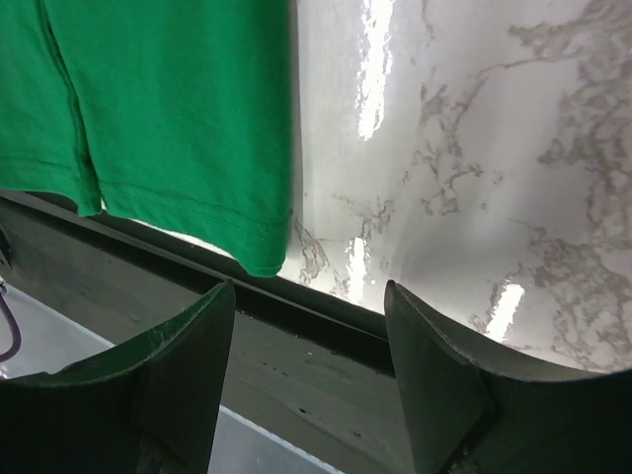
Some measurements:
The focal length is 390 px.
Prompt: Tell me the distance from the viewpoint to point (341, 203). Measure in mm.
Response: Its depth is about 147 mm.

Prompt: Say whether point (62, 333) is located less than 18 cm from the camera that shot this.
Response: no

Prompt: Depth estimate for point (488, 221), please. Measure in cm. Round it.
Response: Around 12 cm.

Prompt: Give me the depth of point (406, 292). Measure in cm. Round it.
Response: 13 cm or so.

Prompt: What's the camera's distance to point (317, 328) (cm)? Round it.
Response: Approximately 20 cm.

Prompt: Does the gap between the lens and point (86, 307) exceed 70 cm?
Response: no

